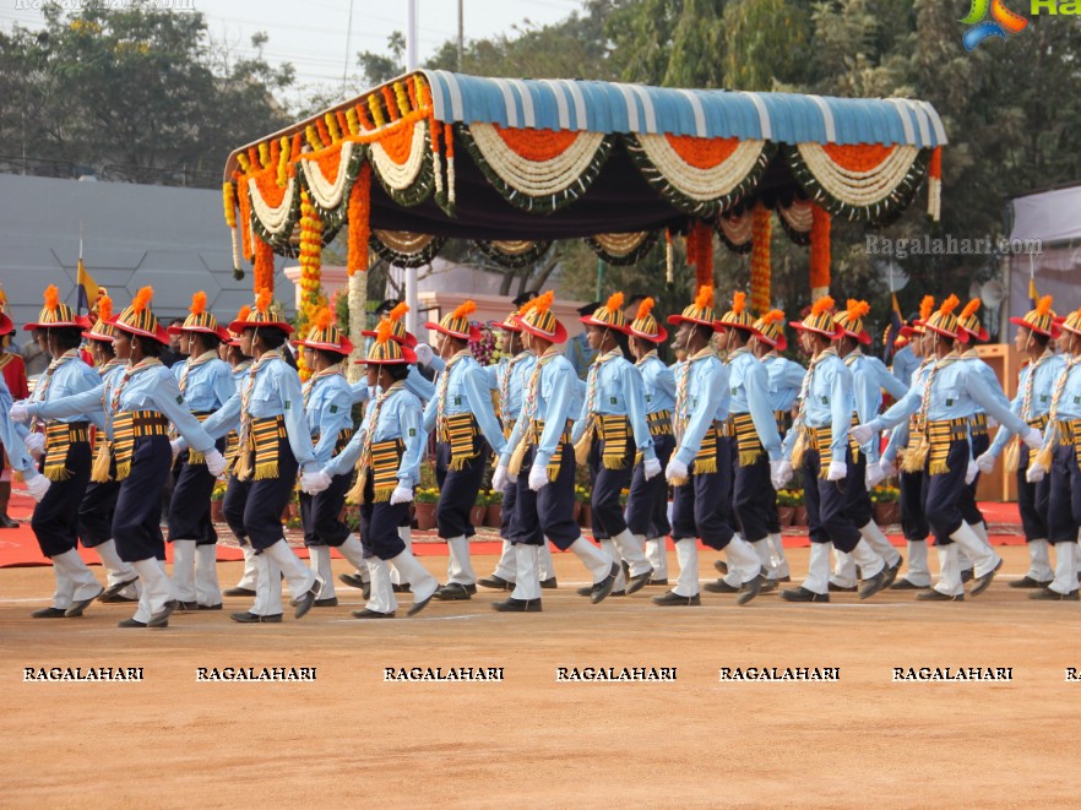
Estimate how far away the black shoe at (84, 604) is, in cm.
1054.7
